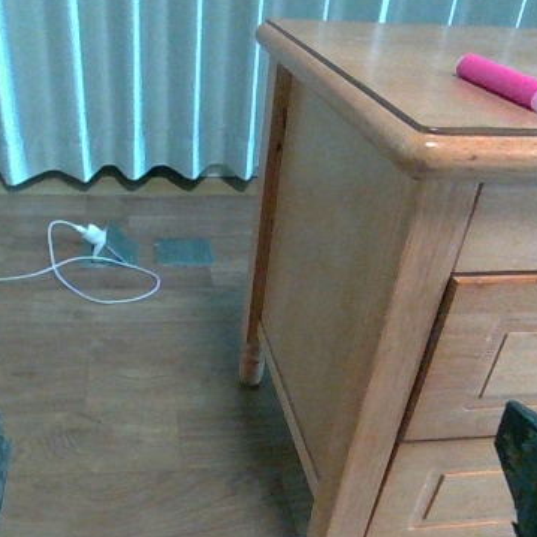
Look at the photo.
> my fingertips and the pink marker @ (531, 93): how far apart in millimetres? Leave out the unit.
356
